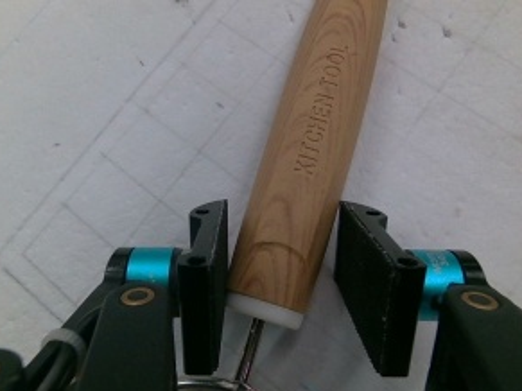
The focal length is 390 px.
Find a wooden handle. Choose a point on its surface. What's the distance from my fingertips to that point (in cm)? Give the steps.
Where the fingertips would meet: pixel (279, 241), depth ≈ 11.4 cm
Wooden handle: pixel (286, 228), depth ≈ 9.3 cm
Forward = object depth - fingertip depth = 9.3 - 11.4 = -2.1 cm
Right of the fingertips ≈ 0.0 cm
Down from the fingertips ≈ -0.4 cm
Total distance = sqrt(forward^2 + right^2 + down^2) = sqrt((-2.1)^2 + 0.0^2 + (-0.4)^2) = 2.1 cm
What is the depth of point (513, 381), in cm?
4.9
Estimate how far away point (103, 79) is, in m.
0.129
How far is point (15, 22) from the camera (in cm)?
13.7
